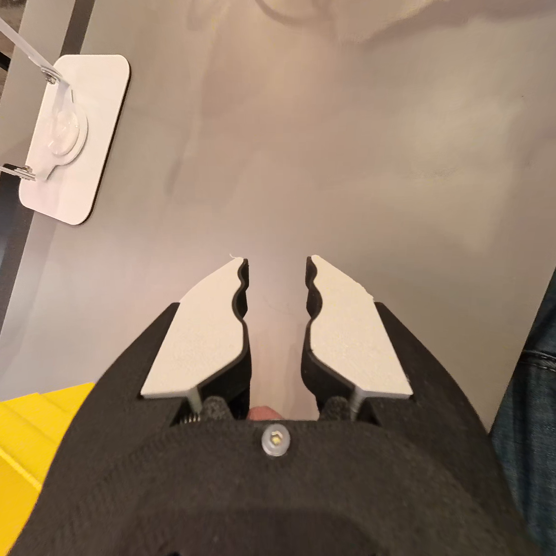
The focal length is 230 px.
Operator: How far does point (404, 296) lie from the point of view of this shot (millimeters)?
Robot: roughly 181 mm
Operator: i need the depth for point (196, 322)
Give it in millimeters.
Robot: roughly 83 mm
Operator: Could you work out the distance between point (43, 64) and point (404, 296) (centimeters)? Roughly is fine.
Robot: roughly 50 cm
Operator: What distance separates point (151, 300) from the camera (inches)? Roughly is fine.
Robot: roughly 10 in
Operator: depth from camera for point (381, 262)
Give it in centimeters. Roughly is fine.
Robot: roughly 19 cm
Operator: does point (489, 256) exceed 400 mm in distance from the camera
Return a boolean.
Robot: false
